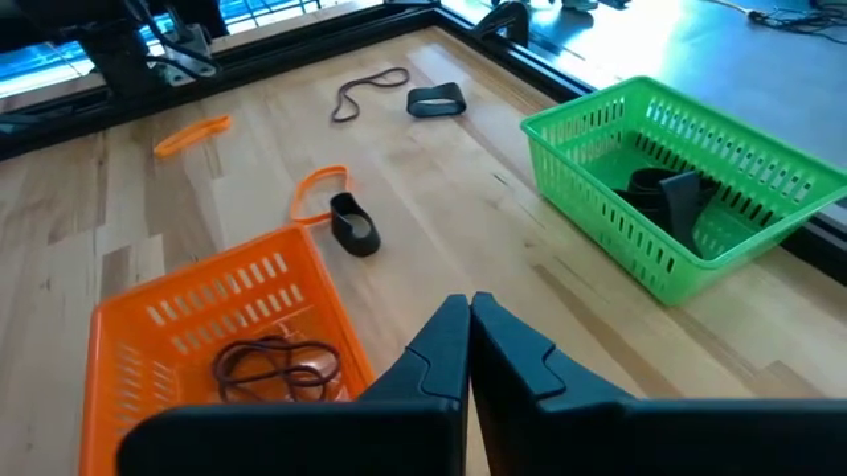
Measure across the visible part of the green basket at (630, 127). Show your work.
Real span ≈ 11.6 cm
Opposite edges: (603, 248), (723, 115)
Span in pixels = √((723 - 603)² + (248 - 115)²) = 179 px
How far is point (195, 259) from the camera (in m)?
0.31
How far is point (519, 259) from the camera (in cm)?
28.2
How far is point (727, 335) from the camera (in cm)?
23.2
